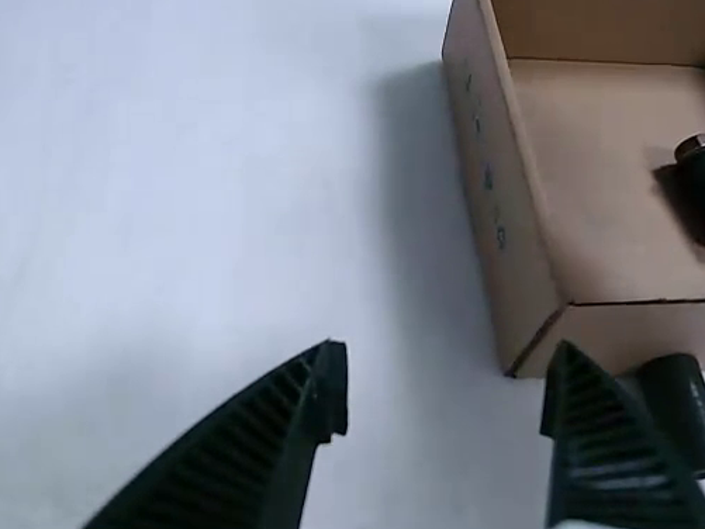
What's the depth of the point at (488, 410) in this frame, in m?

0.195 m

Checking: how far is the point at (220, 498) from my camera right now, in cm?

8.9 cm

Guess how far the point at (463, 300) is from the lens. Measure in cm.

21.3 cm

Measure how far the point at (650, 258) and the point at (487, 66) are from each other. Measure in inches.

3.6 in

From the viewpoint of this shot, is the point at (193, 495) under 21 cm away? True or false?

true

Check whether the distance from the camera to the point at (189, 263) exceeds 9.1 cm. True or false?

true

